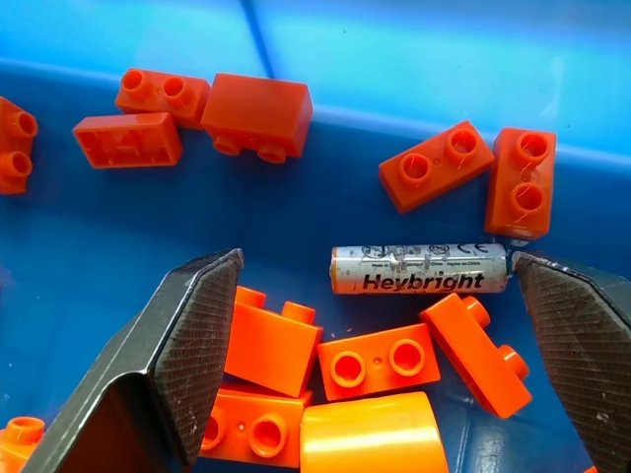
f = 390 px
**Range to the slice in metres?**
Slice not visible.

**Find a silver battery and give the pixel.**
(420,268)

